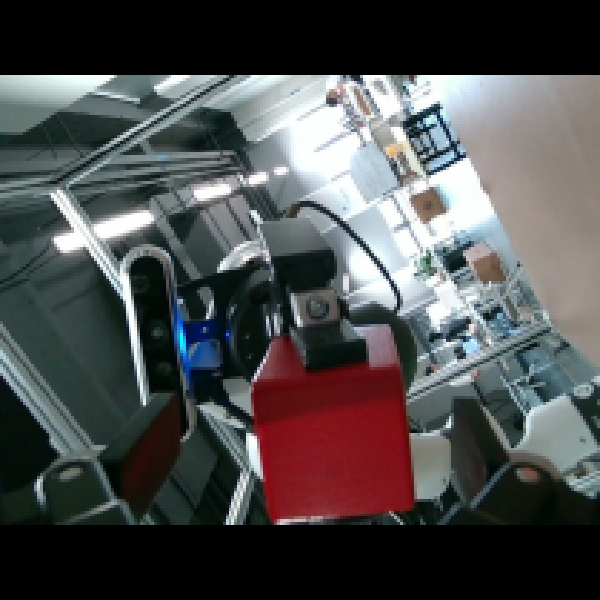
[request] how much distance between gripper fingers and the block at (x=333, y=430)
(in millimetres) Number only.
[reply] 12
